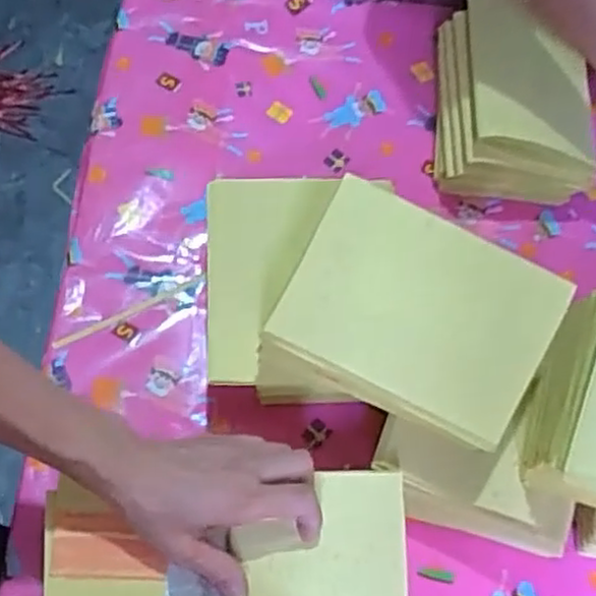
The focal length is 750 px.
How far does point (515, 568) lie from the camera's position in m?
0.57

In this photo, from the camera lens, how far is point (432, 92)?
734 mm

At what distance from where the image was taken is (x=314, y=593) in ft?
1.57

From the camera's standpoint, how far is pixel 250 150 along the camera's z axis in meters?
0.68

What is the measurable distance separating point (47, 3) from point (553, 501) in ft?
5.32

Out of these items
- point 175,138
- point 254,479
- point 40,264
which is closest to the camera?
point 254,479

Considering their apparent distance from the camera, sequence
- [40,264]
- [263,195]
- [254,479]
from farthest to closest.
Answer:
[40,264]
[263,195]
[254,479]

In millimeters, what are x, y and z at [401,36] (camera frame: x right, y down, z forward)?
(99, -254, 742)

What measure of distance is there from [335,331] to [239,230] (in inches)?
5.61

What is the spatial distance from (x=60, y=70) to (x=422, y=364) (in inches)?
53.29

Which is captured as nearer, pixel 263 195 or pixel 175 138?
pixel 263 195

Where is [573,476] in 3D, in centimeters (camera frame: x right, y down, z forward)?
(16.7, 10.9, 46.3)

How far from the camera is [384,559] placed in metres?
0.48

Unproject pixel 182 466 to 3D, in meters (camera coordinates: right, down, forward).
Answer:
(-0.072, 0.105, 0.457)

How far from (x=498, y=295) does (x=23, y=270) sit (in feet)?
3.84

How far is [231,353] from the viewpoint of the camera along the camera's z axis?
23.19 inches

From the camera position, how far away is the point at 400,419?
21.16 inches

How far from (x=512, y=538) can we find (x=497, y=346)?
0.16 metres

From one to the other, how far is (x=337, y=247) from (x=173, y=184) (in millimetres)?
231

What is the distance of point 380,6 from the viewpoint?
75.0 cm

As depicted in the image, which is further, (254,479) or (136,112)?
(136,112)

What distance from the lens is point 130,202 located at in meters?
0.64

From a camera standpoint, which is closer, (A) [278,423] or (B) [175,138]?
(A) [278,423]
